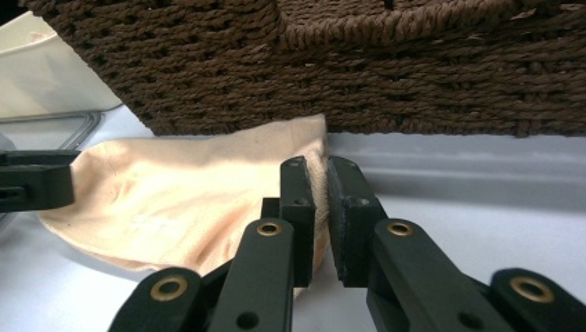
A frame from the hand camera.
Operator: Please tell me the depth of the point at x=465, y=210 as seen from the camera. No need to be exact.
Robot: approximately 12 centimetres
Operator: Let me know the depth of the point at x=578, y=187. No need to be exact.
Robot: approximately 11 centimetres
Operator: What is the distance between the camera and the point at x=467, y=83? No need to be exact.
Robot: approximately 12 centimetres
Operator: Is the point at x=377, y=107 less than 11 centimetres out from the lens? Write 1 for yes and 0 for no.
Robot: 0
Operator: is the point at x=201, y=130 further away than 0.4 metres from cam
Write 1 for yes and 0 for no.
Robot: 0
